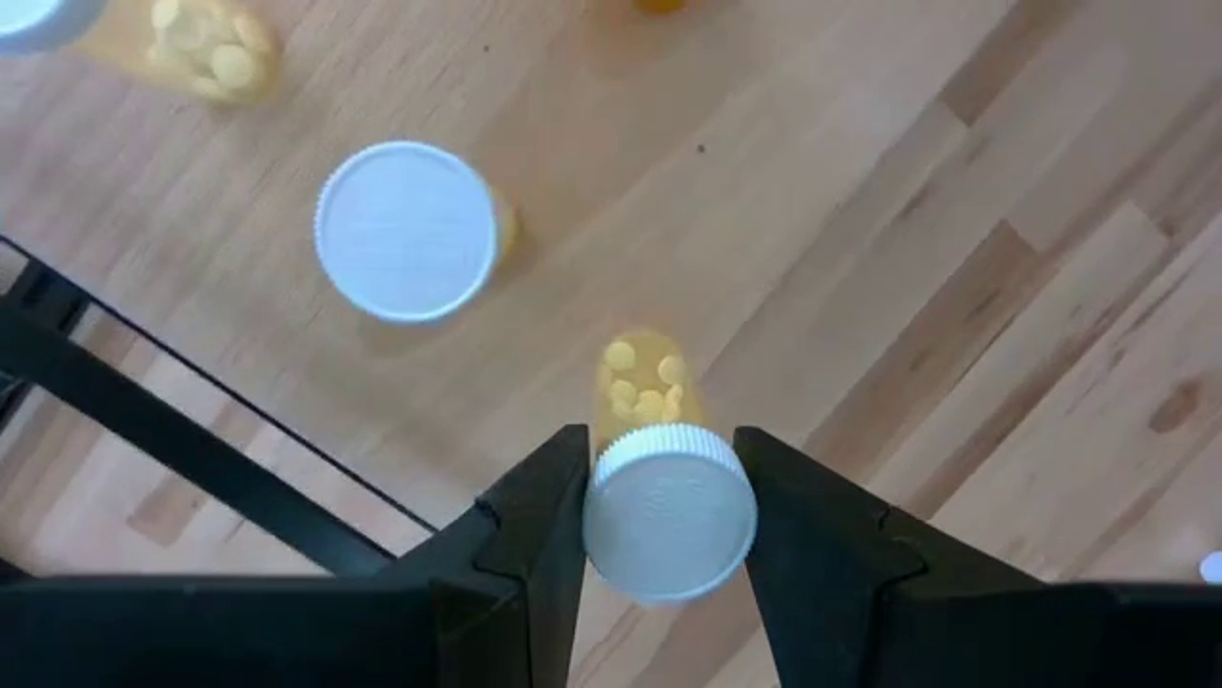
### If my eyes are on the white cap at column 665, row 501 and I'm where the camera is, should I glance right or left to spot the white-capped bottle at column 407, row 228?
Left.

### In pixel coordinates, is x of the white cap at column 665, row 501 minus x of the white-capped bottle at column 407, row 228 positive or negative?
Positive.

